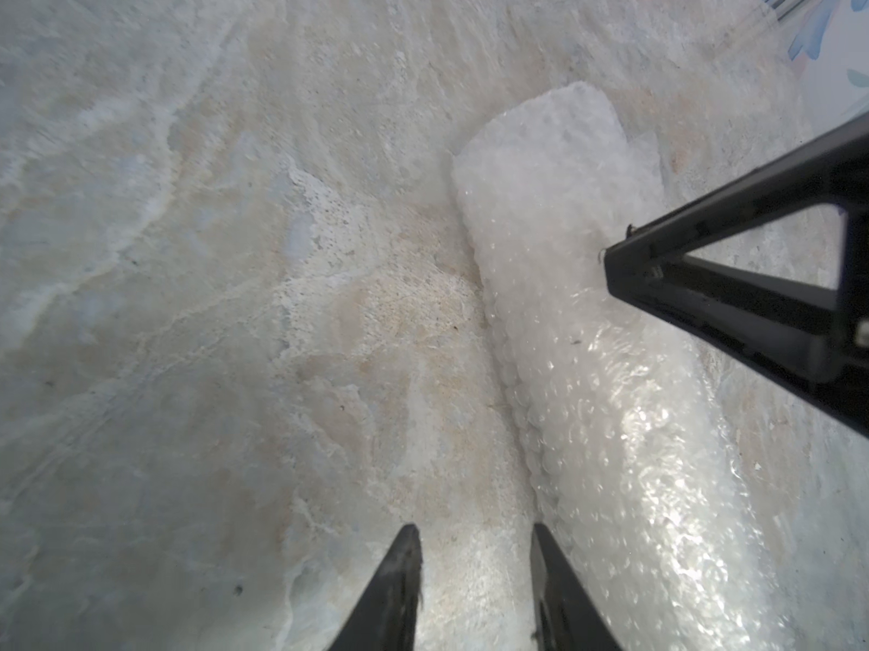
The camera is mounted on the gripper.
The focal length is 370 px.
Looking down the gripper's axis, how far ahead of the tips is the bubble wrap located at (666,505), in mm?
around 28 millimeters

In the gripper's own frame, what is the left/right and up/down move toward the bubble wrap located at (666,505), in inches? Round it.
3 inches to the right, 1 inch down

